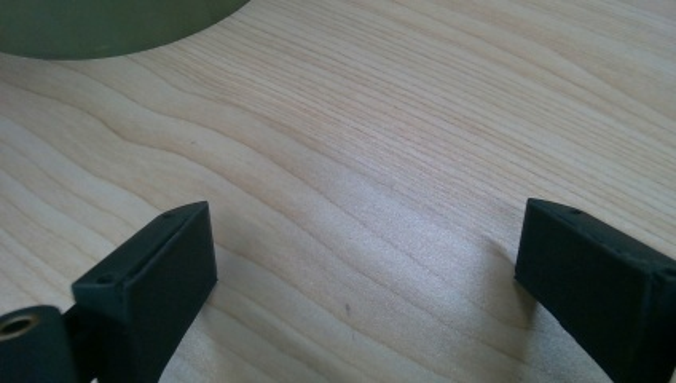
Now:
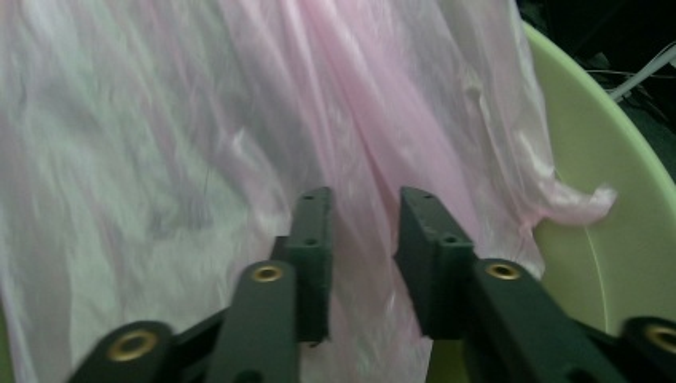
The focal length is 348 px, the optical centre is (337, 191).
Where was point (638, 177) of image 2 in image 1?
out of view
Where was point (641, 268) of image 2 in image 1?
out of view
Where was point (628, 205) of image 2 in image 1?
out of view
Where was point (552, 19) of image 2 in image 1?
out of view
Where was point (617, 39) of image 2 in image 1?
out of view
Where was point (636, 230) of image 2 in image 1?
out of view
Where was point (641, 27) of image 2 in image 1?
out of view
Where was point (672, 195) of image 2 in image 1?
out of view
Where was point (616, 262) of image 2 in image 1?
out of view
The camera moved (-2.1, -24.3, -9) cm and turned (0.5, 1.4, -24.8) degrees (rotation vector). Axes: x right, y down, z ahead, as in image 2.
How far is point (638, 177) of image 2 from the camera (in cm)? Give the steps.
Same point in image 1: out of view, so can't triangulate
Depth by eye ≈ 12.5 cm
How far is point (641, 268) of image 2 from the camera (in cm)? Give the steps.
Same point in image 1: out of view, so can't triangulate
Depth by eye ≈ 12.0 cm
